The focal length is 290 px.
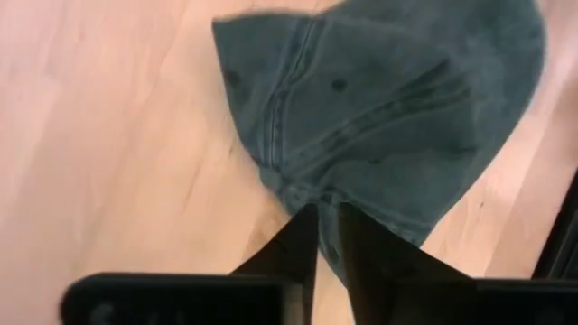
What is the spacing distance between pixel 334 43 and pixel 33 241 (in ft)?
0.705

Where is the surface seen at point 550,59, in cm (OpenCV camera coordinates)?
(20.9, -8.6, 23.4)

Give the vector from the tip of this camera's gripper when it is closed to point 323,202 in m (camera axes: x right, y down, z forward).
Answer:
(0.010, 0.005, 0.078)

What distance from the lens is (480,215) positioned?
229 millimetres

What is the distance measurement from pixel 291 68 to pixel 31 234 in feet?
0.599

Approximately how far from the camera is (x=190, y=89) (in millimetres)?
183

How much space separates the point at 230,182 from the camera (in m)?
0.190

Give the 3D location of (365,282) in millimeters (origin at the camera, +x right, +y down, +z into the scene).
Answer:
(17, 27, 67)

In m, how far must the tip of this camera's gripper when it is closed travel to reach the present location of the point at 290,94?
0.093

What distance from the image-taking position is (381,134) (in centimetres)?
19.0

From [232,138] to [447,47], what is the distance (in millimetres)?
156

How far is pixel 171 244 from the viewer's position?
0.185 meters

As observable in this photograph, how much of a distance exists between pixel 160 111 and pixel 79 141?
5.0 cm

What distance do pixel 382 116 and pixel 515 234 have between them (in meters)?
0.161

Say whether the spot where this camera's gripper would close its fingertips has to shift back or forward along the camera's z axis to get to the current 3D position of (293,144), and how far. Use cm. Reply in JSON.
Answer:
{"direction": "forward", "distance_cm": 7.1}

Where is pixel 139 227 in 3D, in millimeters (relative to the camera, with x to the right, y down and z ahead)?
(-95, 38, 181)

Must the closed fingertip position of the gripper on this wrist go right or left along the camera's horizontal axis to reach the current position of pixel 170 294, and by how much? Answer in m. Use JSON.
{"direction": "left", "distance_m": 0.025}

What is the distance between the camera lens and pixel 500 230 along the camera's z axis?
23.4 cm

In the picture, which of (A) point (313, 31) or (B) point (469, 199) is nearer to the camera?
(A) point (313, 31)

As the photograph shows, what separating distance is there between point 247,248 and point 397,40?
0.166m

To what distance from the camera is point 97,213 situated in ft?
0.579

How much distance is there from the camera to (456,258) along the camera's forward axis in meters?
0.227

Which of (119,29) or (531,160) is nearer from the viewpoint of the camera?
(119,29)

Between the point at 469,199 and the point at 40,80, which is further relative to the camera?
the point at 469,199

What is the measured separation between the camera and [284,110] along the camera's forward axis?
0.178 metres
